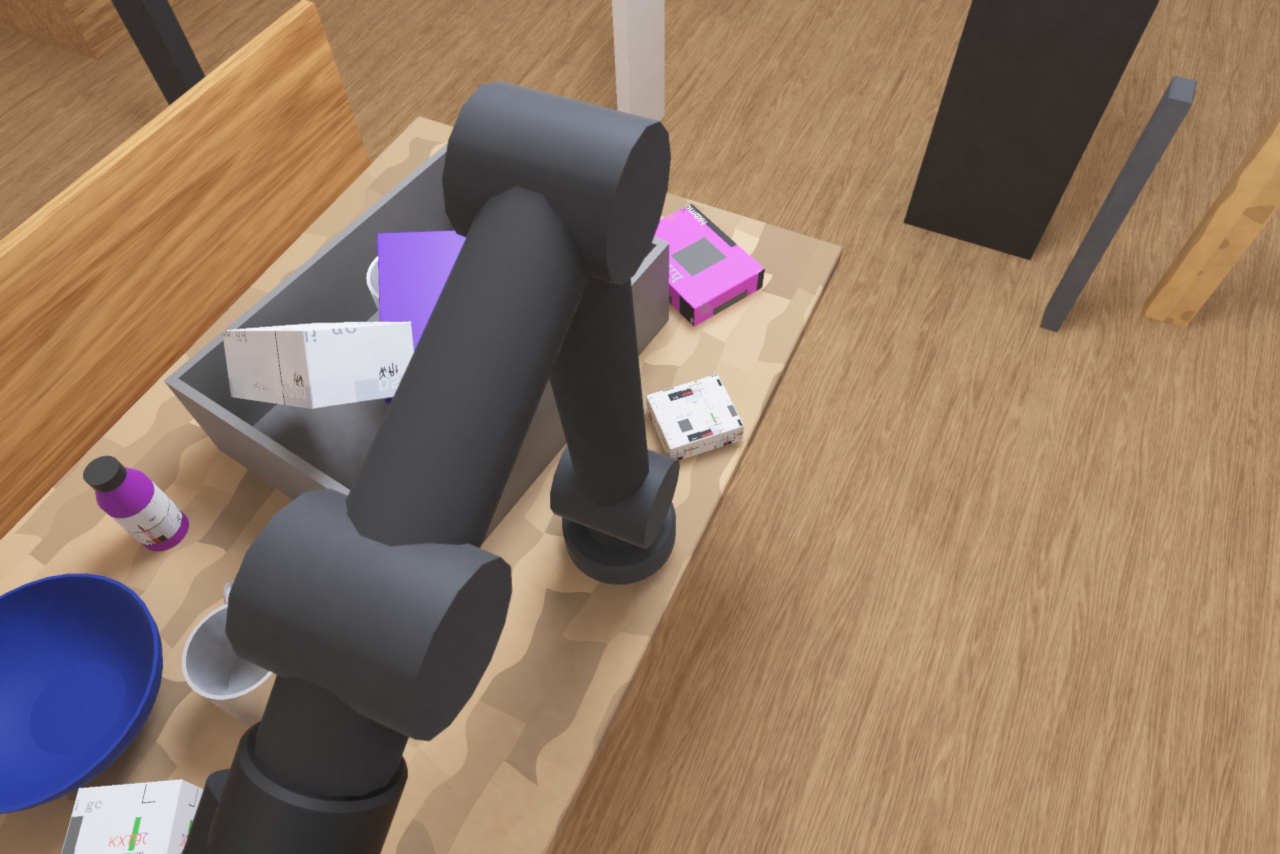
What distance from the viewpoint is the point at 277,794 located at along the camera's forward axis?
13.56 inches

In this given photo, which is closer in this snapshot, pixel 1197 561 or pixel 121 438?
pixel 121 438

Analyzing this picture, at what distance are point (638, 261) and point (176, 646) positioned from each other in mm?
598

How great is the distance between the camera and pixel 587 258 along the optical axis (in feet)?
1.343

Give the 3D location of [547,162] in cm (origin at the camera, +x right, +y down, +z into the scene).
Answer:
(-4.3, -12.2, 39.4)

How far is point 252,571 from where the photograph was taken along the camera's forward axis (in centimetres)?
34.3

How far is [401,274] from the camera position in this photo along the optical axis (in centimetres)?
81.6

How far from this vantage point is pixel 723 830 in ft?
4.356

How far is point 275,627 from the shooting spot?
339mm

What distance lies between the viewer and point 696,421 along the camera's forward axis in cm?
86.0

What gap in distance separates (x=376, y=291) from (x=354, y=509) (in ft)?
1.865

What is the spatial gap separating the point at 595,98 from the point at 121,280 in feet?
5.324

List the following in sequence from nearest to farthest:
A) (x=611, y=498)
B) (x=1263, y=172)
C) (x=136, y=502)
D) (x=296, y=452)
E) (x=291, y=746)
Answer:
(x=291, y=746) < (x=611, y=498) < (x=136, y=502) < (x=296, y=452) < (x=1263, y=172)

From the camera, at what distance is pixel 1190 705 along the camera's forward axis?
1417mm

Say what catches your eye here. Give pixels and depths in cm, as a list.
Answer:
- bottle [136, 504]: 76.1 cm
- bowl [71, 683]: 74.9 cm

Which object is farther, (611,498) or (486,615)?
(611,498)

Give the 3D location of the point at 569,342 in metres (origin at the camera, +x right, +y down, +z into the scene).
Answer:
(-0.042, -0.050, 0.505)

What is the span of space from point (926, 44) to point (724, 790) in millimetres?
2145
